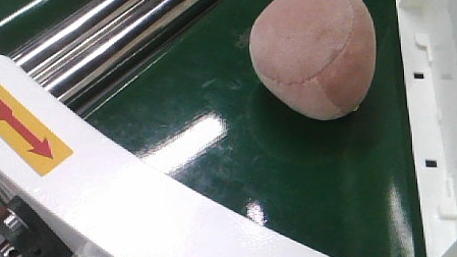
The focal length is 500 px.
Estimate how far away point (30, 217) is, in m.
0.337
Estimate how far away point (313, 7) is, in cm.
31.8
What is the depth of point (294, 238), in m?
0.322
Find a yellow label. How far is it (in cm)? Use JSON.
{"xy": [38, 146], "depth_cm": 32.2}
